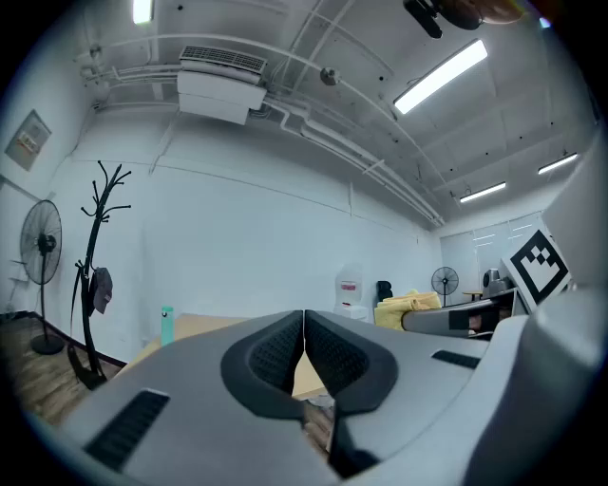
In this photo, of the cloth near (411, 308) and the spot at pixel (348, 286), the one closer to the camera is the cloth near (411, 308).
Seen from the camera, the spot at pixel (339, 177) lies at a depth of 238 cm.
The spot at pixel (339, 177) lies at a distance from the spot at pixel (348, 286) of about 182 cm.
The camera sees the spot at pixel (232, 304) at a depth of 129 cm.
